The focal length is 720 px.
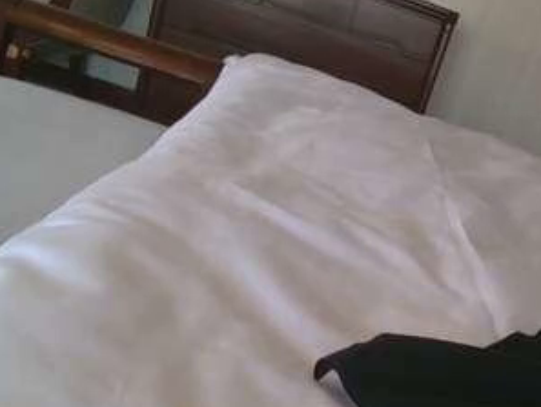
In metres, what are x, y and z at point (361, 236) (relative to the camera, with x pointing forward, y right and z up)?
(0.560, 0.071, -0.026)

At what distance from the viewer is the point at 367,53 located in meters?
2.932

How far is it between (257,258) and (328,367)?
146 mm

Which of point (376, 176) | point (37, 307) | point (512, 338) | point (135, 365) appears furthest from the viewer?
point (376, 176)

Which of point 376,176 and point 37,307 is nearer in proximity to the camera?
point 37,307

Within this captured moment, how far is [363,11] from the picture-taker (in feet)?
9.500

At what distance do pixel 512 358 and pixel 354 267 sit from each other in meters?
0.166

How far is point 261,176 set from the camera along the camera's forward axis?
0.663m

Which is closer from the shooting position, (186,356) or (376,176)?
(186,356)

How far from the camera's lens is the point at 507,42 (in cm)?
330.3

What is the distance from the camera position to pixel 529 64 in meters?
3.317

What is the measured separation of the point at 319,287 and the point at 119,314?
14.4 centimetres

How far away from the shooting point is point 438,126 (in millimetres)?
1283

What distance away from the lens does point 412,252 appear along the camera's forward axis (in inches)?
21.69

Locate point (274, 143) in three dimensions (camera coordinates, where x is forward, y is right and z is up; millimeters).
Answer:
(841, 7, 66)

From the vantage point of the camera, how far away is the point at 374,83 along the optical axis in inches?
116.69

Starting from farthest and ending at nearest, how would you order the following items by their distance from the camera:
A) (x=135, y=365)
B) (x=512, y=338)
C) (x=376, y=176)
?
(x=376, y=176), (x=512, y=338), (x=135, y=365)

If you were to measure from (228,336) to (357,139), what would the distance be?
0.608 metres

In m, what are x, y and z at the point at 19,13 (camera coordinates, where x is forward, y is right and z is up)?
(1.557, -0.478, 0.362)

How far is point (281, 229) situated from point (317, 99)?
0.676 m

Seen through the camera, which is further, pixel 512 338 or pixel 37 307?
pixel 512 338

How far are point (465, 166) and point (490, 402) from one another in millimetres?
681

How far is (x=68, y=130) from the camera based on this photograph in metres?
1.281
